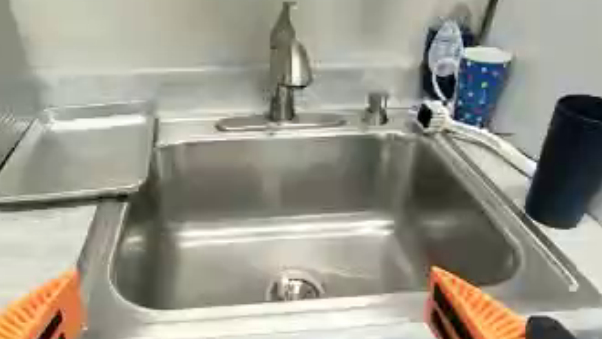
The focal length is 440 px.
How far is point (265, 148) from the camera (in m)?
0.845
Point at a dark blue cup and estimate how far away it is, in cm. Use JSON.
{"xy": [581, 159], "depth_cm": 55.2}
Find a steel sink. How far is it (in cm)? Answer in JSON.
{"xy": [177, 272], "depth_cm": 80.6}
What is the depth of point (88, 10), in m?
0.823
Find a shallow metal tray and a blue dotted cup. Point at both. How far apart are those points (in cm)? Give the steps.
Shallow metal tray: pixel (77, 159), depth: about 76.0 cm
Blue dotted cup: pixel (480, 86), depth: about 79.0 cm
Difference across the image: about 73.4 cm
Depth difference = 79.0 - 76.0 = 3.0 cm
Total distance = sqrt(difference across the image^2 + depth difference^2) = sqrt(73.4^2 + 3.0^2) = 73.5 cm
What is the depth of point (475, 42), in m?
0.884
